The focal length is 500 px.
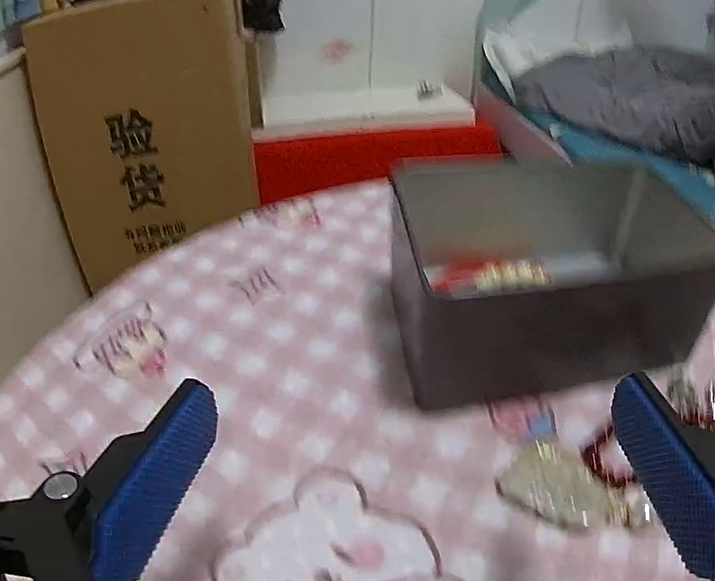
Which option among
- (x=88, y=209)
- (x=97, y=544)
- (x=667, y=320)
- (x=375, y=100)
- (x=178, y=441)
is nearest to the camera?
(x=97, y=544)

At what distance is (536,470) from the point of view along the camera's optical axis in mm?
175

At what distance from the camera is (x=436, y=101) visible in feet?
4.828

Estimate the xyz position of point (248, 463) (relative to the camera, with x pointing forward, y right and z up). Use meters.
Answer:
(0.185, -0.044, -0.069)

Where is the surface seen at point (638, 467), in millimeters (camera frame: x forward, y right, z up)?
(90, 59, -40)

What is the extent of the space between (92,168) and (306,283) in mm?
879

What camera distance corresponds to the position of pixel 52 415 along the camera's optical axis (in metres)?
0.198

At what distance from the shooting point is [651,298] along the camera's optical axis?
6.74 inches

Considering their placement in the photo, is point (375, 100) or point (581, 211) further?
point (375, 100)

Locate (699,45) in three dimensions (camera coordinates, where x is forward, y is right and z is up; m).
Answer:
(1.598, 1.483, 1.054)

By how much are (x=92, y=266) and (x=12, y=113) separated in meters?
0.419

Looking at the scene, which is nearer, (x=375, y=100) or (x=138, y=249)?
(x=138, y=249)

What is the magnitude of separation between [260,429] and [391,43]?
5.244 ft

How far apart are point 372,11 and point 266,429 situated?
5.191 ft

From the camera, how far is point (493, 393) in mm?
196

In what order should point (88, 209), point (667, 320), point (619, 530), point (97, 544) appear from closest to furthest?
point (97, 544) → point (619, 530) → point (667, 320) → point (88, 209)

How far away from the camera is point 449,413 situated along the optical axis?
20.1 cm

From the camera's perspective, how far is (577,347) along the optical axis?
18.3cm

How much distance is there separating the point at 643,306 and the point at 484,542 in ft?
0.358

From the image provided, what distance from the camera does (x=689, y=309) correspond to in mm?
179

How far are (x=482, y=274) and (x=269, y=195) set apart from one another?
122.3 cm

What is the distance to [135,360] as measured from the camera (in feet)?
0.745

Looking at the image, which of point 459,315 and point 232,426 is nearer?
point 459,315
